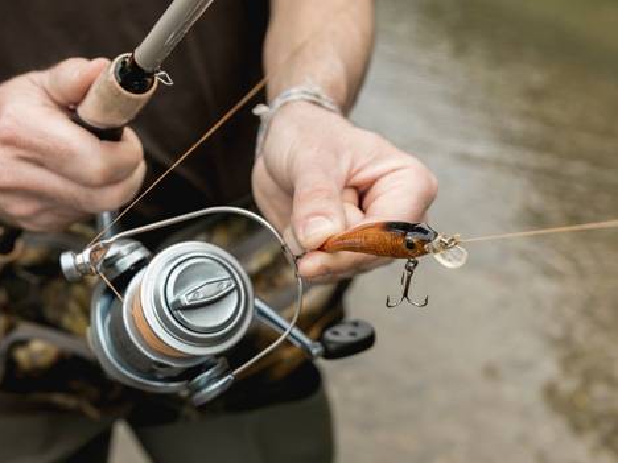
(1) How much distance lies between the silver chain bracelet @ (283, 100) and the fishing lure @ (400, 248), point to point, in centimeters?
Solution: 18.9 centimeters or so.
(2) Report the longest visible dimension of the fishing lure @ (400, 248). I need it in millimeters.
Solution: My estimate is 63 millimeters.
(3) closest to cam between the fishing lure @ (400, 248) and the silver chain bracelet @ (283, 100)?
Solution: The fishing lure, it seems.
